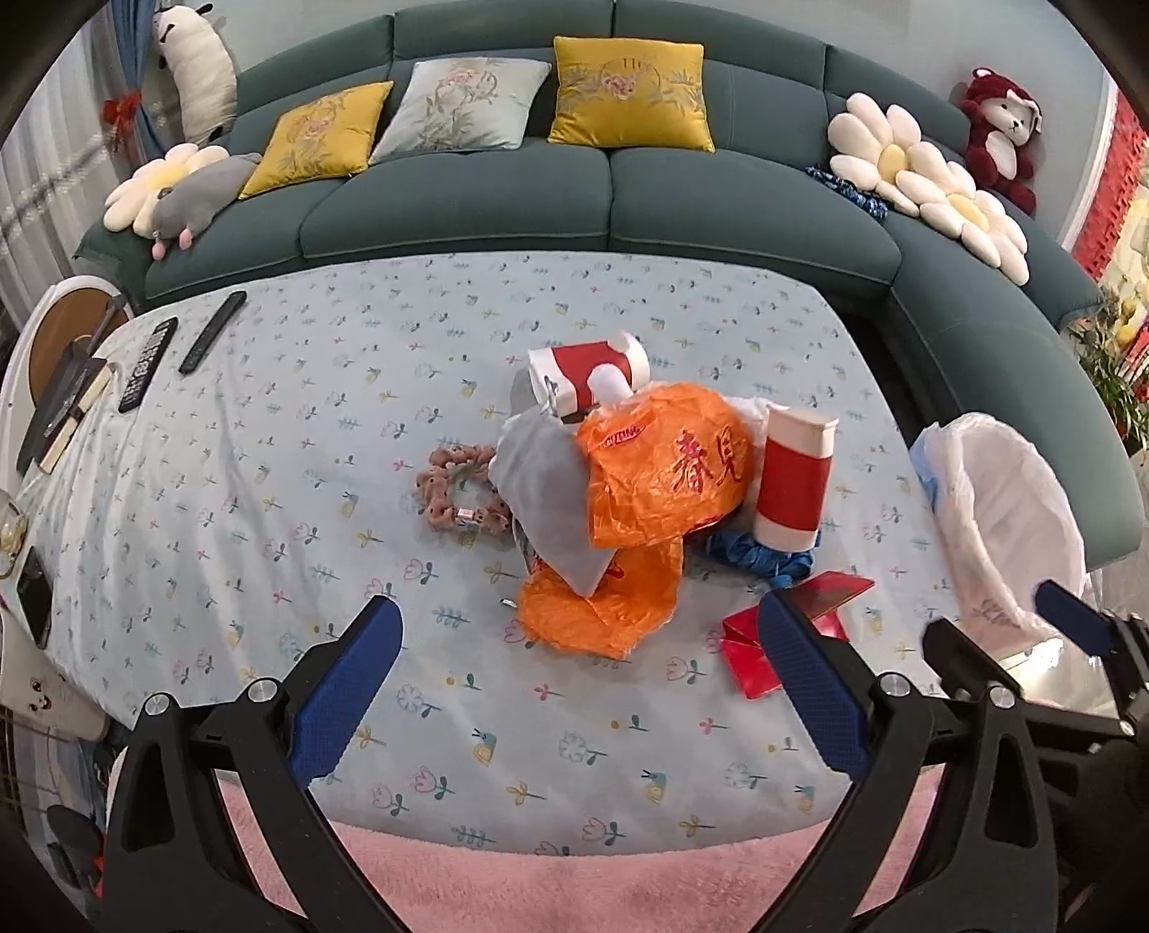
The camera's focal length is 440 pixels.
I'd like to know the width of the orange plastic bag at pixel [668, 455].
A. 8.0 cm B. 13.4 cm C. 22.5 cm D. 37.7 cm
A.
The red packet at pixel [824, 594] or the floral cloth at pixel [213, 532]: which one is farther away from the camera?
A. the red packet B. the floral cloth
B.
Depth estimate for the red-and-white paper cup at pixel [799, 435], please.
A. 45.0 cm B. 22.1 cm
B.
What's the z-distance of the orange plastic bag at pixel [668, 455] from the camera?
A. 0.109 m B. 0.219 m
B.
